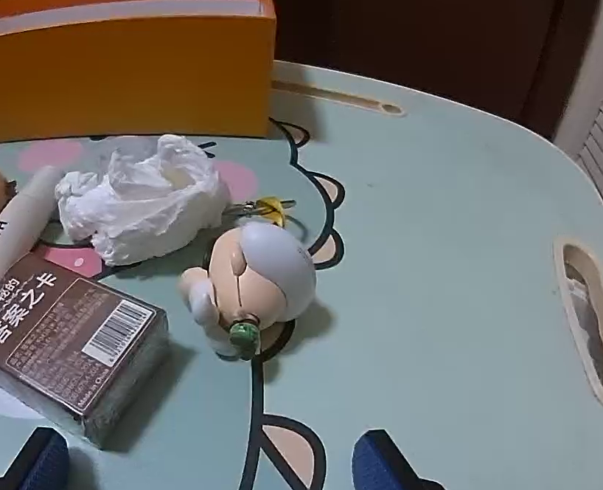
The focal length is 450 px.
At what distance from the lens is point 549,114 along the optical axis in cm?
75.1

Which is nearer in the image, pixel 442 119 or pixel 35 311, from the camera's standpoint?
pixel 35 311

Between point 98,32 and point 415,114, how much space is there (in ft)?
0.669

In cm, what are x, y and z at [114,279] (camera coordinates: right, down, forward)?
(-6.7, 1.1, 15.3)

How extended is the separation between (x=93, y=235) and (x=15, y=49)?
113mm

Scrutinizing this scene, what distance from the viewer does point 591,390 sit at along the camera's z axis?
15.3 centimetres

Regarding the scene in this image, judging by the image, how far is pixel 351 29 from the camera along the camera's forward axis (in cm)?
75.1

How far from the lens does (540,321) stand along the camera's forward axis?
0.174 meters

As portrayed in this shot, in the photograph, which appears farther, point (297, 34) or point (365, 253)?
point (297, 34)

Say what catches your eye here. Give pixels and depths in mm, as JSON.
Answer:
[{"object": "brown card box", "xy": [70, 340], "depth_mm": 109}, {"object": "orange box", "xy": [92, 67], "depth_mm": 194}]

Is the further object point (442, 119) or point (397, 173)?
point (442, 119)

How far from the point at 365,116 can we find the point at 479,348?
0.171 metres

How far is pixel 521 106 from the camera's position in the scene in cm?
76.6

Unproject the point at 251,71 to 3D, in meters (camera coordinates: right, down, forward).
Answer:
(-0.021, -0.085, 0.210)

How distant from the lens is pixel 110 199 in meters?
0.152

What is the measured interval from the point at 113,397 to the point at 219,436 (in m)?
0.032

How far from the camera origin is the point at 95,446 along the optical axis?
0.348 feet

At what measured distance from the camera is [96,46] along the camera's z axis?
18.6 centimetres
